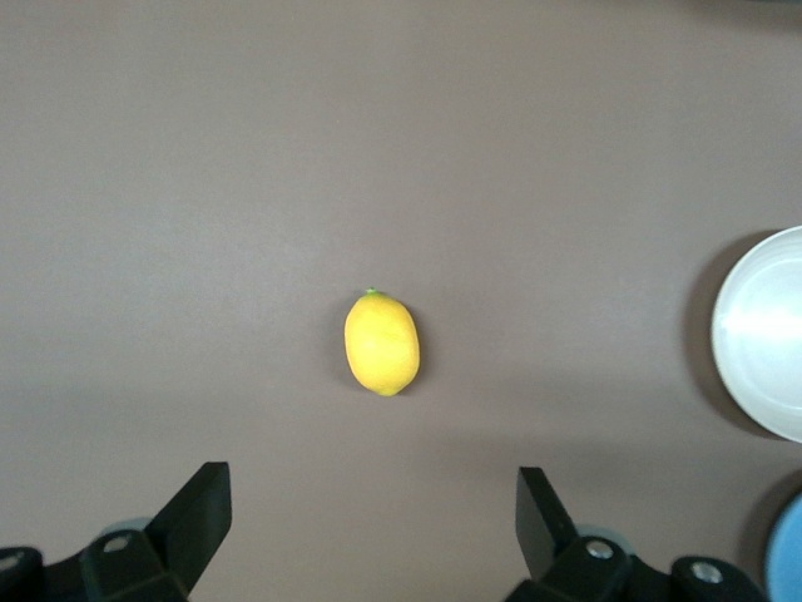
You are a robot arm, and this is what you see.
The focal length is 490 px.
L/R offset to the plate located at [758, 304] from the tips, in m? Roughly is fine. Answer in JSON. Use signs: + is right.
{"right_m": 0.33}
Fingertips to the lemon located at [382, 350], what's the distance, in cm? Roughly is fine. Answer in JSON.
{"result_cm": 23}
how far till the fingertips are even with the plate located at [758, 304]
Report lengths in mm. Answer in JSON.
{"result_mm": 283}
